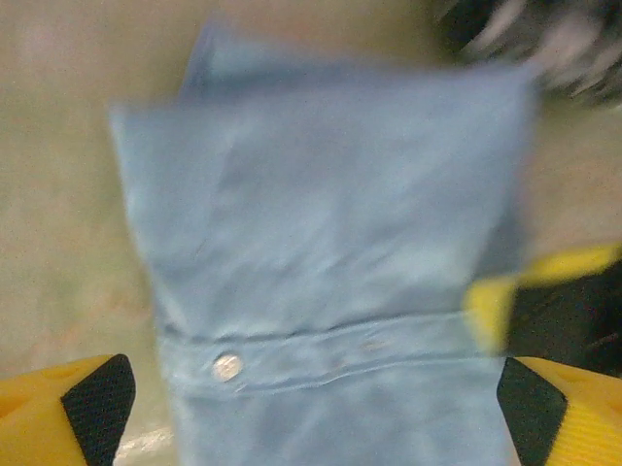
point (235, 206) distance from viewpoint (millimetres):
176
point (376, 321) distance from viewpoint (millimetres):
205
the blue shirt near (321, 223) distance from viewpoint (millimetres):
187
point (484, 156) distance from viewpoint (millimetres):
210
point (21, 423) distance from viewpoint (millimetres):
61
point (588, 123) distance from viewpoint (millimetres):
374
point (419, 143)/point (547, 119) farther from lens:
point (547, 119)
